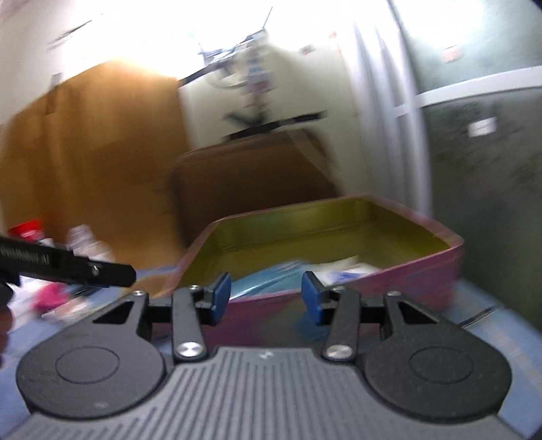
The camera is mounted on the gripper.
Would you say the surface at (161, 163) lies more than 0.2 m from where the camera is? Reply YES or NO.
YES

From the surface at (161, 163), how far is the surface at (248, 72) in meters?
0.266 m

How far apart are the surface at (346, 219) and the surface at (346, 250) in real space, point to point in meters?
0.084 m

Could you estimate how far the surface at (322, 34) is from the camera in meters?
0.475 m

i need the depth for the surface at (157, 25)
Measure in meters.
0.440 m

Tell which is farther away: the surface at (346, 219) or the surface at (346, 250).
the surface at (346, 219)

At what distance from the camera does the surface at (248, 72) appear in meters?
0.440 m

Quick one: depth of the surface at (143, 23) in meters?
0.434 m

